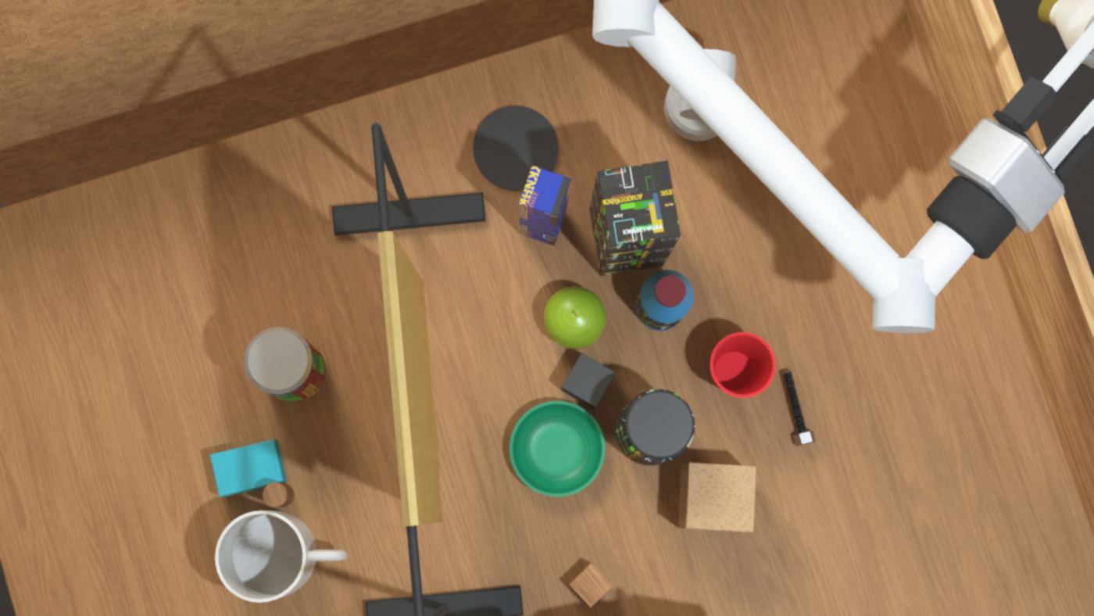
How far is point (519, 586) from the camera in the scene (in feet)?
5.62

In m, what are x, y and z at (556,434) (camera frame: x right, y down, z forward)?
(0.010, 0.131, 1.738)

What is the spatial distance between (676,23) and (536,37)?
33.76 inches

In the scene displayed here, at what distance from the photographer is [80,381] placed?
174.1 cm

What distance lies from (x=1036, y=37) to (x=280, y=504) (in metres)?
1.49

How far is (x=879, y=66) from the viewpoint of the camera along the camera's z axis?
70.66 inches

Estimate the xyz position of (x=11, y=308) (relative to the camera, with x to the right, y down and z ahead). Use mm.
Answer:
(-562, 0, 1749)

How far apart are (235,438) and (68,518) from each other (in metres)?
0.19

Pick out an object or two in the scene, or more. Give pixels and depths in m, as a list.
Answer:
- cup [742, 364]: 1.749 m
- cylinder [278, 495]: 1.675 m

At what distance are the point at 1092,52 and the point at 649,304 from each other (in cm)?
47.9

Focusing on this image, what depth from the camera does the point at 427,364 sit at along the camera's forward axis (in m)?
1.61

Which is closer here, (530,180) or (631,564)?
(530,180)

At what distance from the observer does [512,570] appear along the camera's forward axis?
5.657 feet

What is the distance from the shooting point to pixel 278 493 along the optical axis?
1.68 metres

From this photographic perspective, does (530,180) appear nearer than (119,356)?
Yes

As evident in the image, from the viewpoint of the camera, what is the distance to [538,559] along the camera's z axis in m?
1.73

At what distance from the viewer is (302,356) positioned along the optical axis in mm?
1625

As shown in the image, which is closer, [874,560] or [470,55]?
[874,560]
